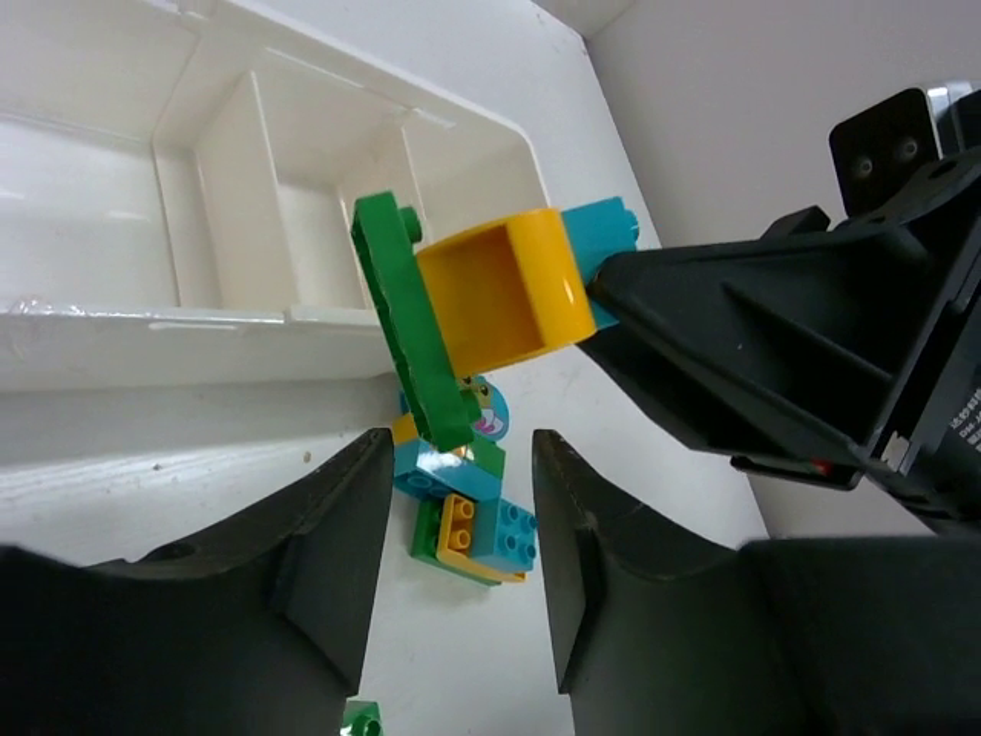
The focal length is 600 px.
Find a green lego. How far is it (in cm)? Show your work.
Pixel: (387, 230)
Edges: (374, 195), (455, 446)
Apparent size = sqrt((455 - 374)**2 + (446 - 195)**2) = 264 px
Actual size ~ 5.9 cm
Distance = focal length * actual size / apparent size = 600 * 5.9 / 264 = 13.4 cm
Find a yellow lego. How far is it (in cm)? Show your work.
Pixel: (501, 279)
Edges: (436, 314), (576, 268)
Apparent size = sqrt((576 - 436)**2 + (314 - 268)**2) = 147 px
Actual size ~ 3.3 cm
Distance = focal length * actual size / apparent size = 600 * 3.3 / 147 = 13.5 cm
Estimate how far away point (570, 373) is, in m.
0.501
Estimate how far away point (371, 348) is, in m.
0.274
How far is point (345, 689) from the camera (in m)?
0.093
